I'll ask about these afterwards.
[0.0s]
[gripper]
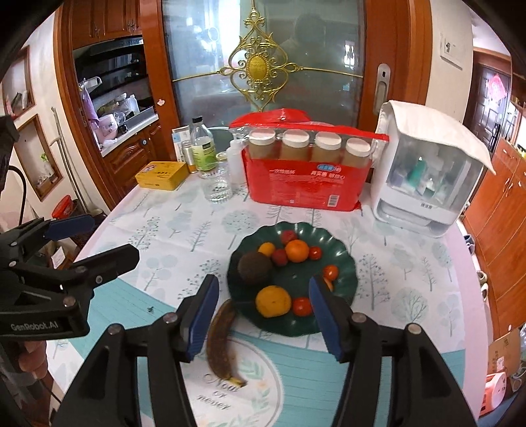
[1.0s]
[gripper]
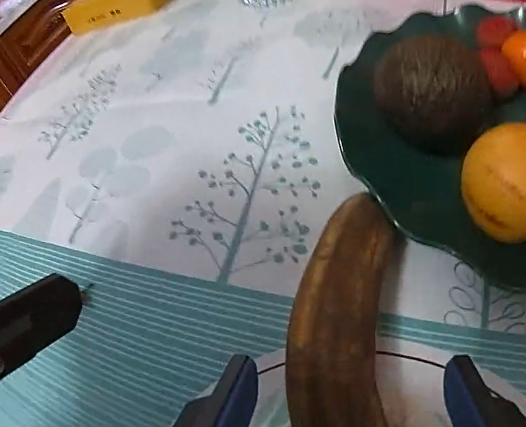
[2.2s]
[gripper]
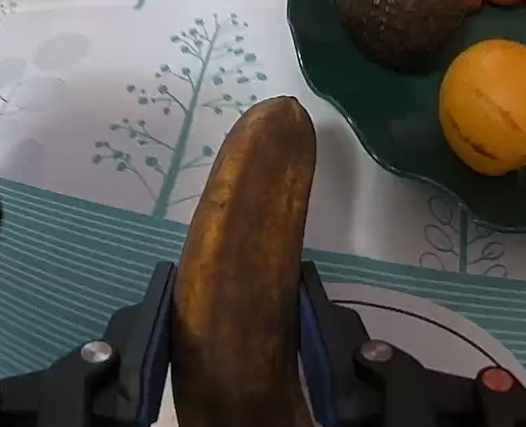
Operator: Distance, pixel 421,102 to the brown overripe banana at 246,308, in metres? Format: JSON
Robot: {"value_m": 0.129}
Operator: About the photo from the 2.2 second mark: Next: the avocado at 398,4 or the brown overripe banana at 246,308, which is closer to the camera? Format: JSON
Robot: {"value": "brown overripe banana"}
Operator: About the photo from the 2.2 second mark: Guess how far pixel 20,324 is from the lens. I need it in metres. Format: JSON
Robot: {"value_m": 0.156}
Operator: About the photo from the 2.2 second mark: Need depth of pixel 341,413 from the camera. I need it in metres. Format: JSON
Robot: {"value_m": 0.072}
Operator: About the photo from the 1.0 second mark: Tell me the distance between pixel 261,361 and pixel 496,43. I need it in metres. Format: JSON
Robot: {"value_m": 0.245}
